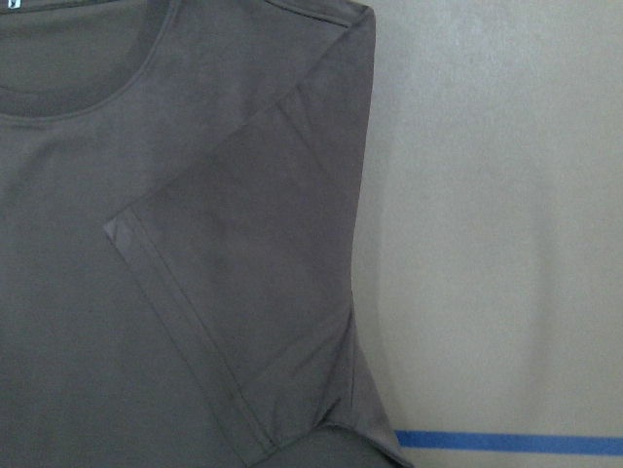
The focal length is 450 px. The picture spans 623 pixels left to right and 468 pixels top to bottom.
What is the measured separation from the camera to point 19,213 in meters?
0.30

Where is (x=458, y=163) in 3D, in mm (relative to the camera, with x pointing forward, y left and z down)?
(261, -84, -40)

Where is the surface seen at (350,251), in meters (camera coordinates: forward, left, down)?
(0.267, -0.023, 0.011)

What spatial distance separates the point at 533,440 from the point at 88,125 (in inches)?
13.10

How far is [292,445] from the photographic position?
0.26m

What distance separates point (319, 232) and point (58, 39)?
224 mm

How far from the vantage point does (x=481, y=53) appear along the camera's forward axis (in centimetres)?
26.2

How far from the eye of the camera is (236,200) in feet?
0.92

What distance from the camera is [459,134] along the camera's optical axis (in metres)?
0.26

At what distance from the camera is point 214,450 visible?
0.27 meters

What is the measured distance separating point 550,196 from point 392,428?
15.9 centimetres

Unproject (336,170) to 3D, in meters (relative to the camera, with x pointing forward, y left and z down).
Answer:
(0.270, -0.014, -0.037)

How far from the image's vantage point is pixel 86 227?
0.972 feet

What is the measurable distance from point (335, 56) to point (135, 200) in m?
0.16

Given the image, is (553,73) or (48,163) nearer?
(553,73)

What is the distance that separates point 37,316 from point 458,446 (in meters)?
0.28

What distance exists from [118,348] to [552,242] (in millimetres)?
269

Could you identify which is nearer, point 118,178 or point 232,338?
point 232,338

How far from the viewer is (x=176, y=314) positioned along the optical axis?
282 mm

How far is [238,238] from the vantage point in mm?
278

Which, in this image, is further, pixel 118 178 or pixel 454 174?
pixel 118 178
